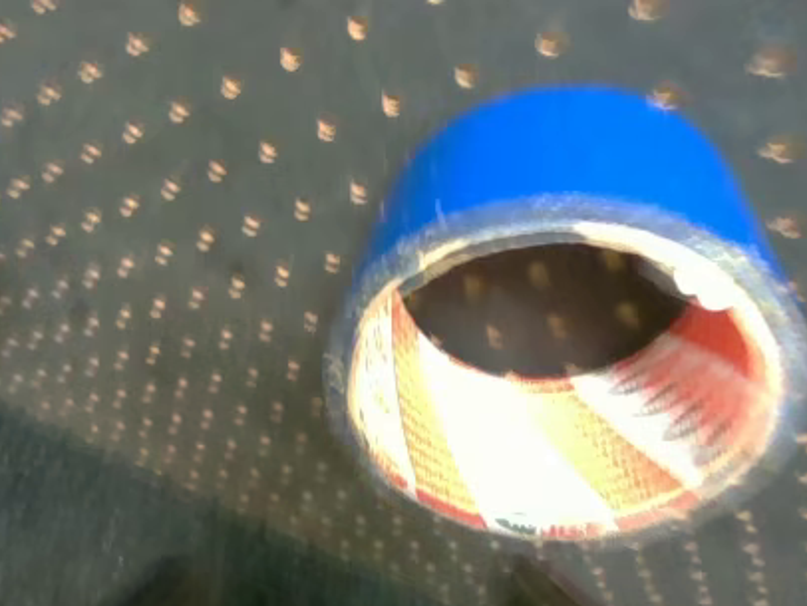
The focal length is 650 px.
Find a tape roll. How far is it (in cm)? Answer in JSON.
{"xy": [597, 177], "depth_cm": 11.3}
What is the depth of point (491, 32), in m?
0.135
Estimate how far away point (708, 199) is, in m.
0.115
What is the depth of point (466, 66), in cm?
14.2
